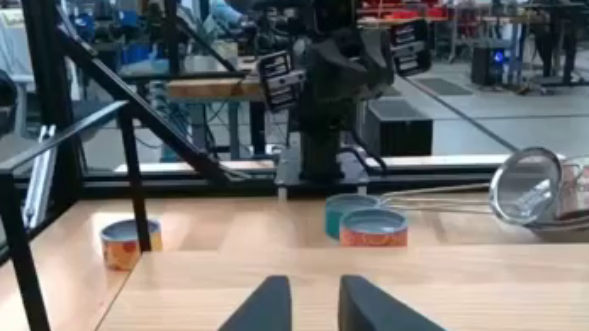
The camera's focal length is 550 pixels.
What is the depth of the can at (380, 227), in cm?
49.8
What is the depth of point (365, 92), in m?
0.549
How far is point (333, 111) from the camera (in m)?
0.708
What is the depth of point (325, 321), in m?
0.379
